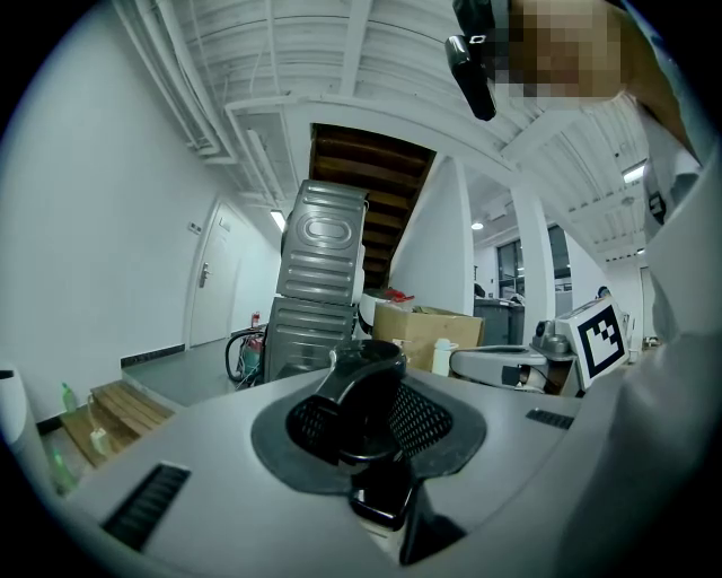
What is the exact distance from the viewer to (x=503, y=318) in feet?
4.357

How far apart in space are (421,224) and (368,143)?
1.094 meters

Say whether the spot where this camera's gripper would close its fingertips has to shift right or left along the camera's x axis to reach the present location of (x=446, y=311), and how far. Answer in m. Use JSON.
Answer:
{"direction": "right", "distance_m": 0.664}

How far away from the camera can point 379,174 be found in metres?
1.651

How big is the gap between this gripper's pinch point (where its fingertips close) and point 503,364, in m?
0.141

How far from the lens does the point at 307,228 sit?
1.032 m

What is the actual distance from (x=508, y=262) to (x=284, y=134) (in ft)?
24.842

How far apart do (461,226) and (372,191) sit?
3.636 feet

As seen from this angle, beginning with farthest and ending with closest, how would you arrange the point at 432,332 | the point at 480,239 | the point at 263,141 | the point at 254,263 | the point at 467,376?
the point at 480,239
the point at 254,263
the point at 263,141
the point at 432,332
the point at 467,376

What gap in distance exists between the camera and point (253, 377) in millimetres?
1283

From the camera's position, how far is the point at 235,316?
8.594 ft

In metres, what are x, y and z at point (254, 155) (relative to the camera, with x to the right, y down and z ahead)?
(-1.188, -1.431, 1.415)

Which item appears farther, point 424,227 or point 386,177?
point 424,227

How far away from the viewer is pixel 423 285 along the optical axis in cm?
176.7

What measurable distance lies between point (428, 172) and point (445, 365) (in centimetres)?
184.3

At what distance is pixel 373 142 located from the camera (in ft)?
4.680

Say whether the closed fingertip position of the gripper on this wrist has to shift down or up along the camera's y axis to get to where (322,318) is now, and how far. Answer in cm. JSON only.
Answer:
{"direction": "down", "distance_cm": 15.0}

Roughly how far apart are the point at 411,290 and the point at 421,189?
1.207 metres

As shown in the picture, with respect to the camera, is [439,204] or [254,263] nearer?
[439,204]

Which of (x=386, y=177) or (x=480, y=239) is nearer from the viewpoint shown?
(x=386, y=177)

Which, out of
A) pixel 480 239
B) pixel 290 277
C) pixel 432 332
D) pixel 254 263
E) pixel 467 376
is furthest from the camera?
pixel 480 239

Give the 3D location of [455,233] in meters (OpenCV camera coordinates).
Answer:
(0.794, -0.446, 1.323)

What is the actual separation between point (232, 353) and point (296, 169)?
2484 mm

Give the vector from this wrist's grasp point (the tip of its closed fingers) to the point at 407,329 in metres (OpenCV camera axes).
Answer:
(0.216, 0.165, 0.702)

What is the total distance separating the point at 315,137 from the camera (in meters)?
1.309

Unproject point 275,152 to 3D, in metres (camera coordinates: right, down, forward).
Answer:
(-1.040, -1.589, 1.613)

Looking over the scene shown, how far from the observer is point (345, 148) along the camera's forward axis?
143.6cm
